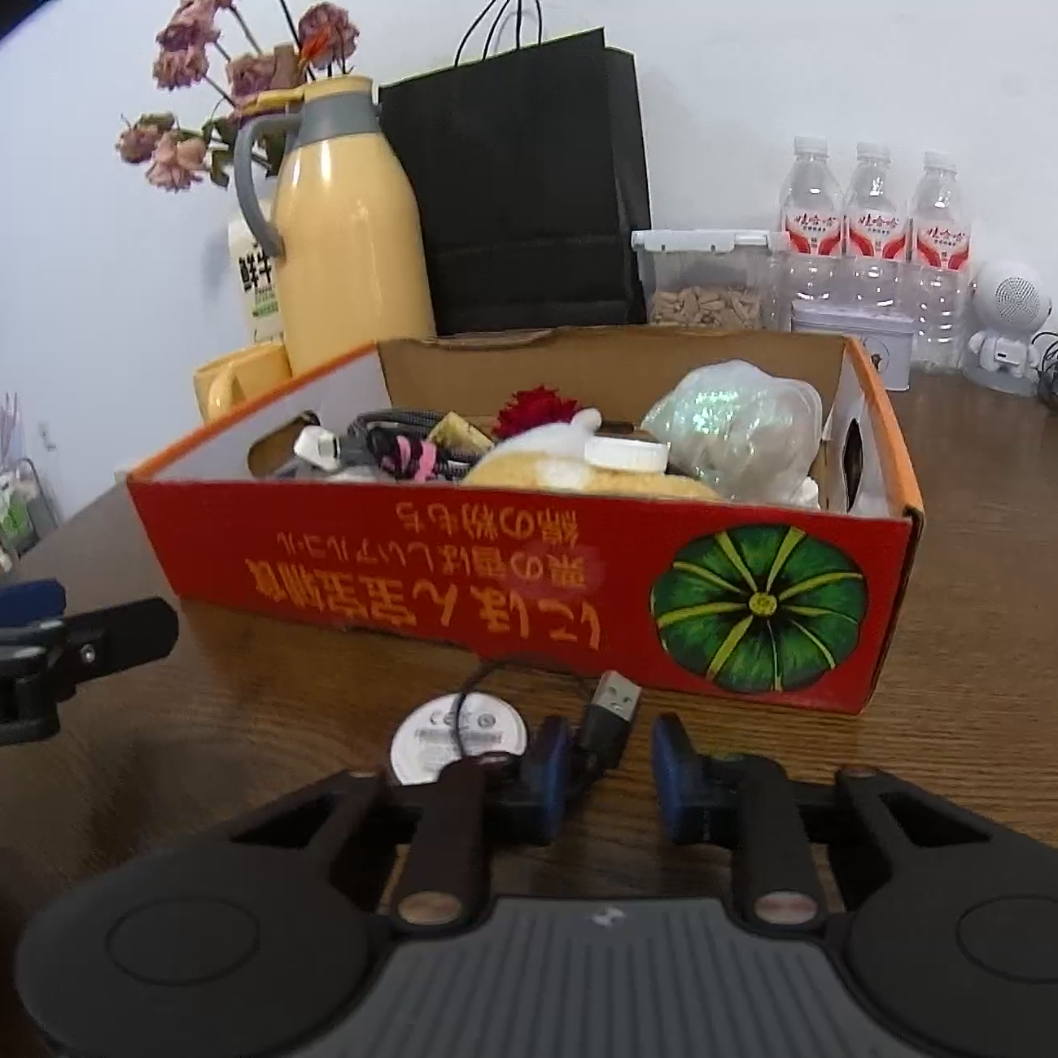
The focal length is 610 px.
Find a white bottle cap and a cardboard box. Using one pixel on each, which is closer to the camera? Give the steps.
White bottle cap: at (611, 453), depth ~ 20.6 cm
Cardboard box: at (761, 604), depth ~ 15.8 cm
Comparison: 15.8 < 20.6
Closer: cardboard box
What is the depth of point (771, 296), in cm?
46.2
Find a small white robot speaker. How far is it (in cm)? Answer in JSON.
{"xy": [1009, 299], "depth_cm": 42.2}
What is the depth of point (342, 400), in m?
0.36
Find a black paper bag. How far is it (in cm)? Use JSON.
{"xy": [521, 152], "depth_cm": 43.3}
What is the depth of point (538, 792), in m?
0.09
